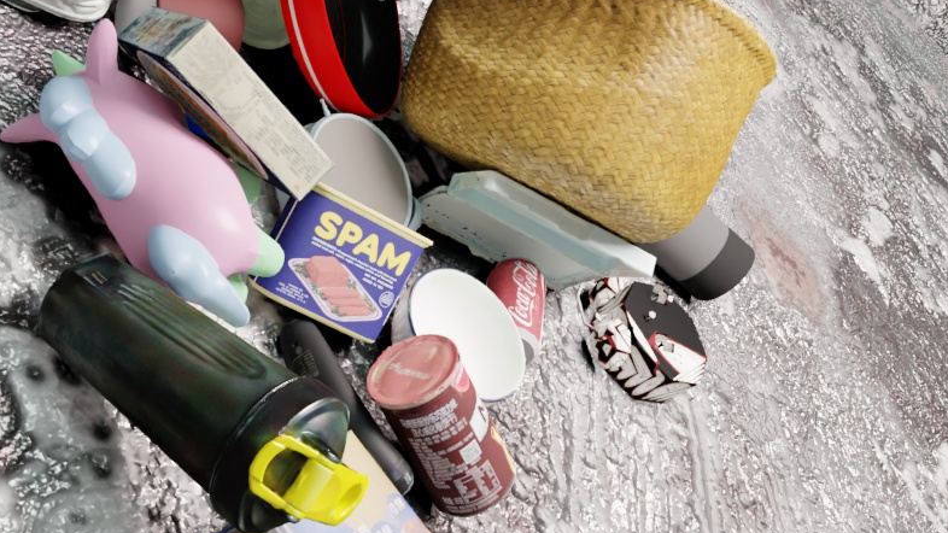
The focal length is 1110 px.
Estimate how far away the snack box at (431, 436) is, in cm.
80.5
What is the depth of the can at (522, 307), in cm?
98.2
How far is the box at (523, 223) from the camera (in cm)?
99.2
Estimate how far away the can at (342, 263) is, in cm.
84.8
